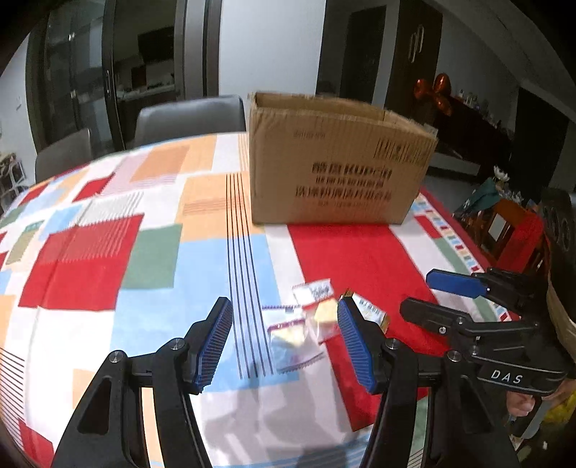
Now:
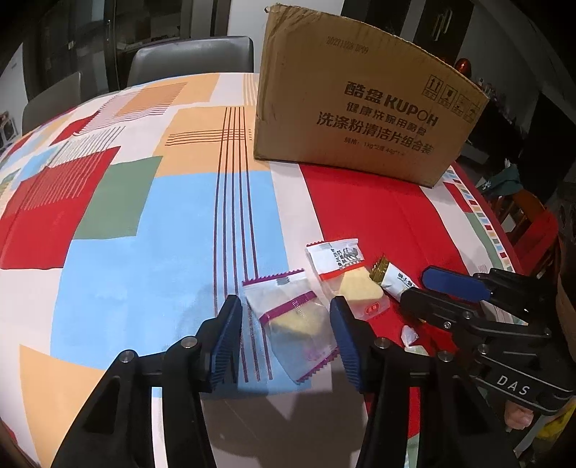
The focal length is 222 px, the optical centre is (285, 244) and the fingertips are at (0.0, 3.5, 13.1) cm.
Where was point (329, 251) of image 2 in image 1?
[308, 290]
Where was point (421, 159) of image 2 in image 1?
[384, 205]
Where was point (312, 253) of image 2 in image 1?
[296, 293]
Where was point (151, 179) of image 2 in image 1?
[177, 244]
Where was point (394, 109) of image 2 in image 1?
[353, 174]
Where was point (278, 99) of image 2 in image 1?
[264, 182]
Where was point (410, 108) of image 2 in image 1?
[366, 169]
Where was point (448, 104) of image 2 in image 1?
[398, 157]
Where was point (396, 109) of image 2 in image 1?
[354, 174]
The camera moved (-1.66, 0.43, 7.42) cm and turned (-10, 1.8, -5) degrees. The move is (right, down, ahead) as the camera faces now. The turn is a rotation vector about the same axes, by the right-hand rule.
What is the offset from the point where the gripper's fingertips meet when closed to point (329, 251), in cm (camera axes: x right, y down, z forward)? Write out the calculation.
Same point in image 1: (308, 290)
Lens distortion: small
With the camera's turn undone = (308, 290) rotated by (10, -1.8, 5) degrees = (298, 252)
Disparity in x = 298 − 329 = -31 px
Pixels from centre = 298 − 285 = 13 px
Depth = (focal length × move right − pixels from centre × move ahead) ÷ disparity = (222 × (-1.66) − 13 × 7.42) ÷ (-31) = (-368.52 − 96.46) ÷ (-31) = -464.98 ÷ (-31) = 15.0 cm
Right of the camera = (x − centre x) × depth ÷ focal length = (329 − 285) × 15.0 ÷ 222 = 3.0 cm
Down from the camera = (y − centre y) × depth ÷ focal length = (251 − 244) × 15.0 ÷ 222 = 0.5 cm
From the fingertips = (right, down, depth) − fingertips = (3.0, 0.5, 15.0) − (0.0, 3.5, 13.1) = (3.0, -3.0, 1.9) cm
Between the fingers? no
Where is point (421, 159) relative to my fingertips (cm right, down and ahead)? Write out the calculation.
Same point in image 1: (384, 205)
Lens distortion: too large to triangulate
Depth ≈ 20.2 cm
Right of the camera ≈ 15.3 cm
Down from the camera ≈ -9.6 cm
From the fingertips = (right, down, depth) − fingertips = (15.3, -9.6, 20.2) − (0.0, 3.5, 13.1) = (15.3, -13.1, 7.1) cm
Between the fingers? no
